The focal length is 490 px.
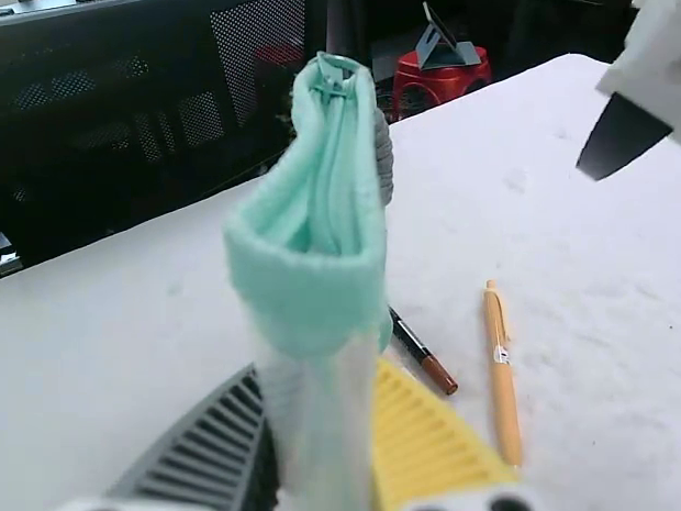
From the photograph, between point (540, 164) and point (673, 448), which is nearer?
point (673, 448)

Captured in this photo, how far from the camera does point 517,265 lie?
379 mm

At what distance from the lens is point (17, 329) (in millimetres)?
390

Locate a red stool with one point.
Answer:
(435,73)

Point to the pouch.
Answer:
[320, 232]

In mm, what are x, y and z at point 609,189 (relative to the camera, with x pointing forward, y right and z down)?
(445, 241, -59)

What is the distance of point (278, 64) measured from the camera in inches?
25.92

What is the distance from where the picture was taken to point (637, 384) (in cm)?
29.0

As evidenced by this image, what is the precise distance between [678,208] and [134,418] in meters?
0.446

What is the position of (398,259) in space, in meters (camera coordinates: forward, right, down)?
(0.397, 0.046, 0.004)

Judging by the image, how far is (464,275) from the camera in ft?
1.233

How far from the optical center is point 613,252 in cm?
37.9

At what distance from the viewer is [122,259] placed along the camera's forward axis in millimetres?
441

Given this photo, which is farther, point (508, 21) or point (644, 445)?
point (508, 21)

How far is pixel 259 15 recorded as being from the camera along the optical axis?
600 millimetres

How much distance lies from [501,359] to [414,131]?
0.329 meters

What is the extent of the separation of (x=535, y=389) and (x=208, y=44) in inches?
20.22

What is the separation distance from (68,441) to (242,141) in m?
0.473

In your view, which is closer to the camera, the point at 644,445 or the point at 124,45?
the point at 644,445
